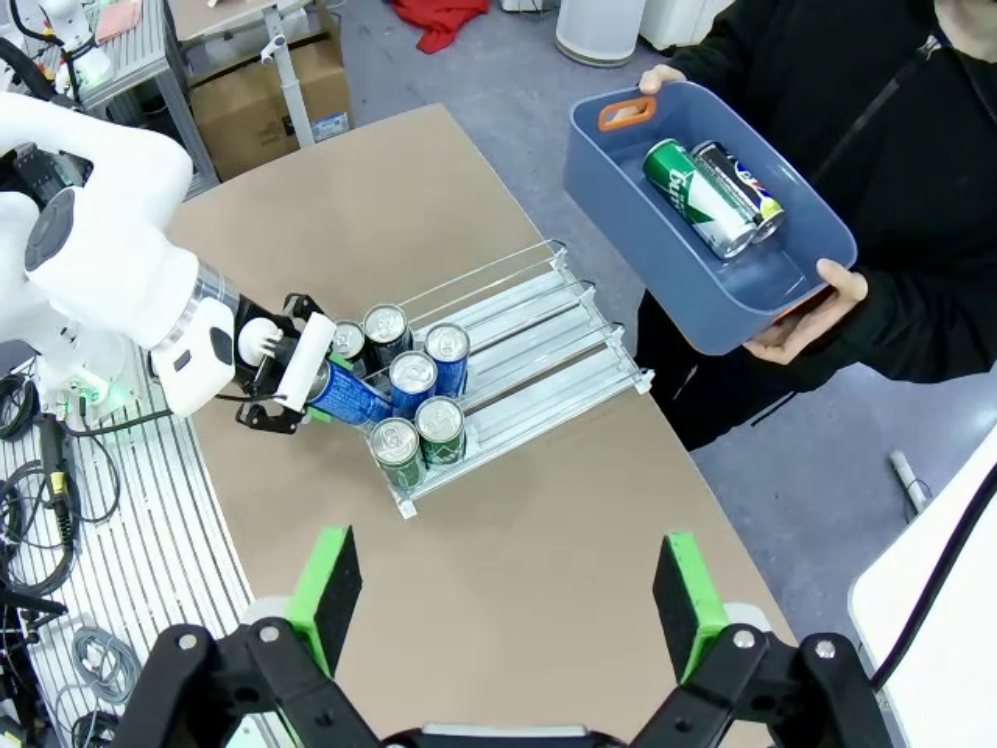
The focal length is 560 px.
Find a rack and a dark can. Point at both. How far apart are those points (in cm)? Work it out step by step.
Rack: pixel (549, 359), depth: about 77.4 cm
Dark can: pixel (438, 416), depth: about 59.0 cm
Offset across the image: about 15.2 cm
Depth offset = 77.4 - 59.0 = 18.4 cm
Total distance = sqrt(offset across the image^2 + depth offset^2) = sqrt(15.2^2 + 18.4^2) = 23.9 cm
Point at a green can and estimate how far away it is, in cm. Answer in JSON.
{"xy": [714, 217], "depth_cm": 50.6}
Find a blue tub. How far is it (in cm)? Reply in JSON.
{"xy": [722, 303], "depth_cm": 44.0}
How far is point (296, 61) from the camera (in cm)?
177.1
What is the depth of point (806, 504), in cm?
165.7
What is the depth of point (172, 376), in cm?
38.9
